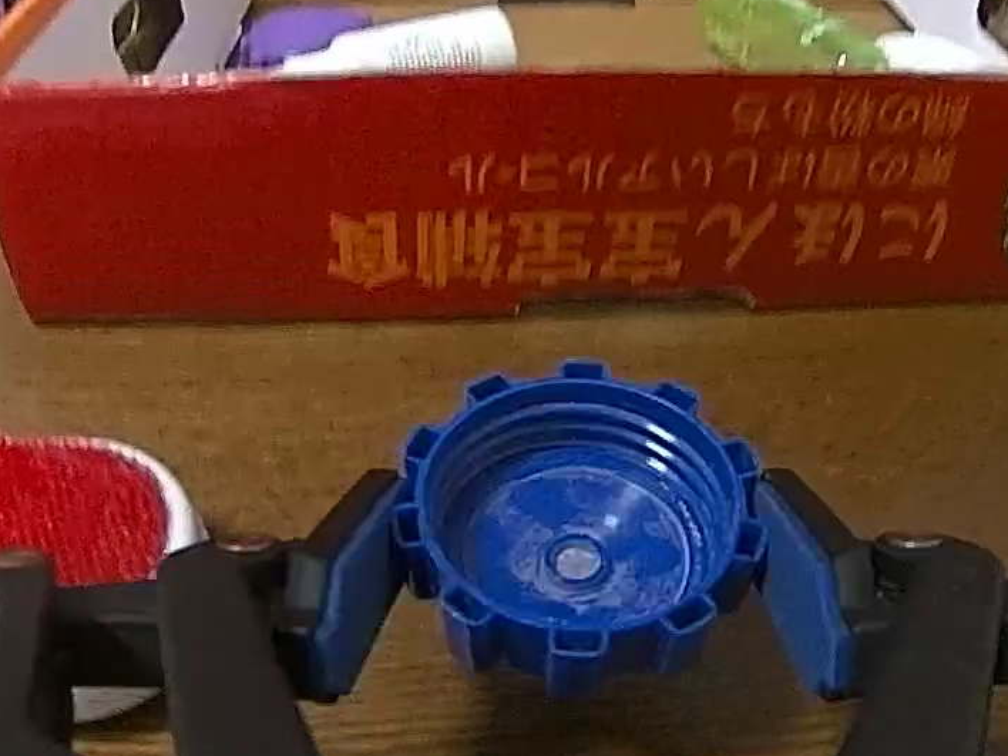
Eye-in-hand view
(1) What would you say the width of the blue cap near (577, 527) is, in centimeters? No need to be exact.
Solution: approx. 5 cm
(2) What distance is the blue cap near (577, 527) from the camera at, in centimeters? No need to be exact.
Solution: approx. 15 cm
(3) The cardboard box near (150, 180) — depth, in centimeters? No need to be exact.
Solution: approx. 23 cm
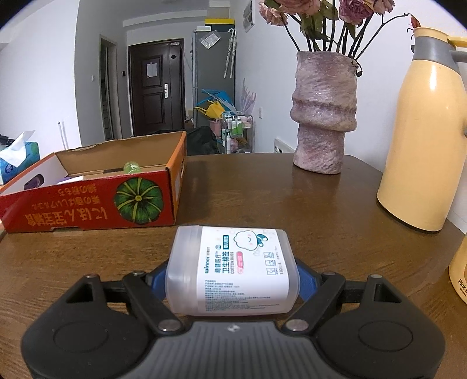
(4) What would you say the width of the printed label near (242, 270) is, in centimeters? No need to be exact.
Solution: approx. 5 cm
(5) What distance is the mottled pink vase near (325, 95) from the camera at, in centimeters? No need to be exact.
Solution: approx. 32 cm
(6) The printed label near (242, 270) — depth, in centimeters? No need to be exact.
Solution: approx. 12 cm
